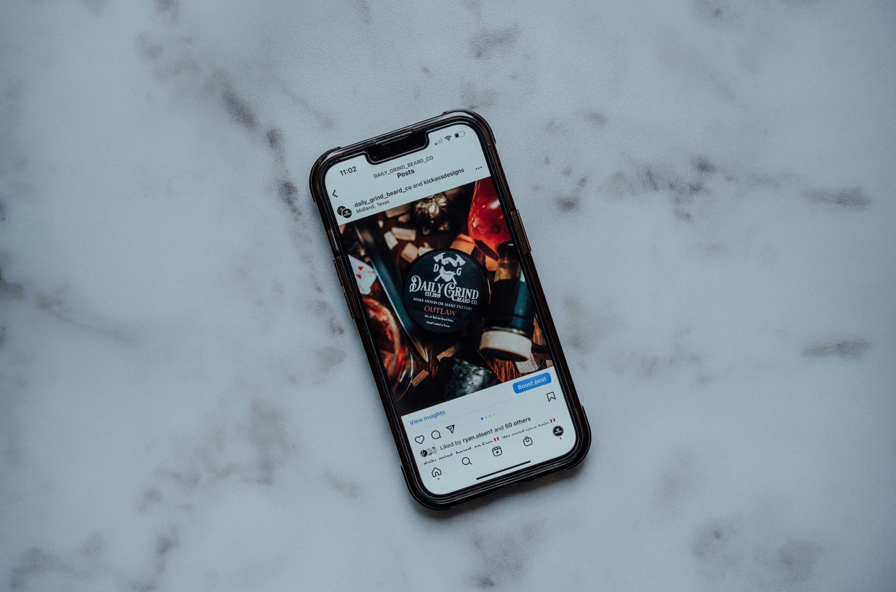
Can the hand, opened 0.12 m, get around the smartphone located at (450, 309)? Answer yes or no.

Yes

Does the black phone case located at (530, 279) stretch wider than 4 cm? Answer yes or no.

Yes

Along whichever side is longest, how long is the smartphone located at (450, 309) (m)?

That's around 0.150 m.

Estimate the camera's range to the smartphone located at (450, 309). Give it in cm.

36.4 cm.

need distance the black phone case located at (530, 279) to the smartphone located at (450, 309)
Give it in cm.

It's about 3.5 cm.

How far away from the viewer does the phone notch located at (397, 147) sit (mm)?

Around 367 mm.

